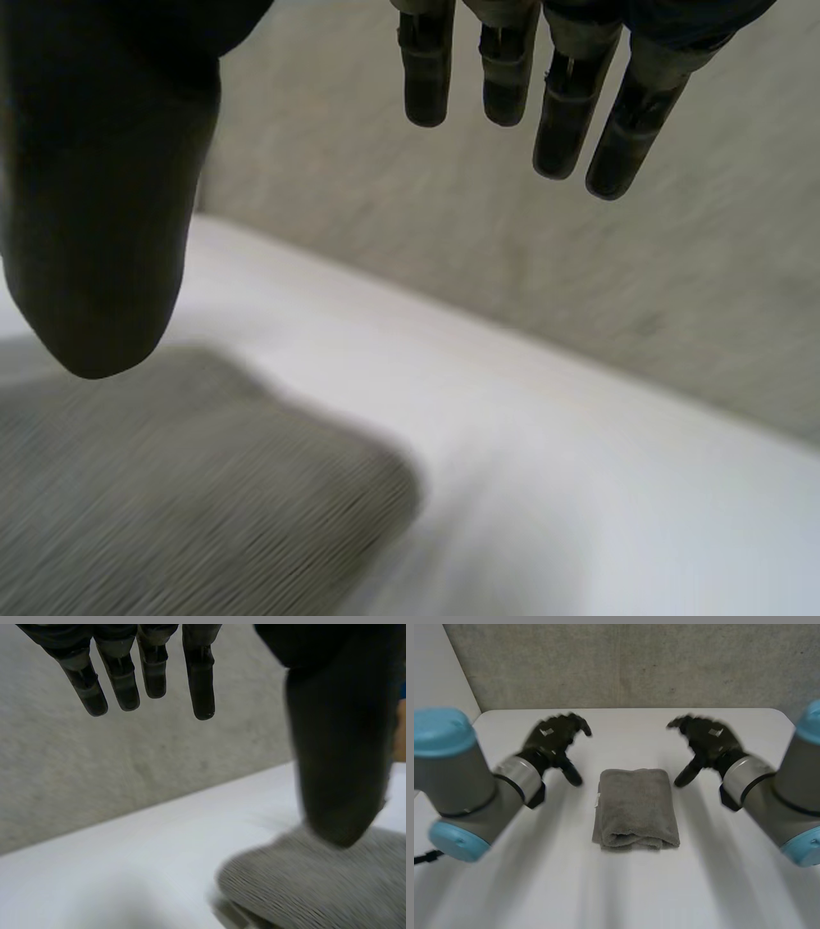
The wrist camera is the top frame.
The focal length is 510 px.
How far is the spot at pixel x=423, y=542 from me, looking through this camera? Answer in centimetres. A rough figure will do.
32 cm.
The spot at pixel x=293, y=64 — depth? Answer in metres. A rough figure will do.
0.78 m.
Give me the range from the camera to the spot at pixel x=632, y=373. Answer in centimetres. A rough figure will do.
61 cm.
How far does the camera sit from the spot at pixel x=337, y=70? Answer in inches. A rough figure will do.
29 in.
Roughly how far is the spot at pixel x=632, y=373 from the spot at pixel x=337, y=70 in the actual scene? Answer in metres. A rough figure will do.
0.59 m.
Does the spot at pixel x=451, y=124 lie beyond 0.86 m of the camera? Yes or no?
No.
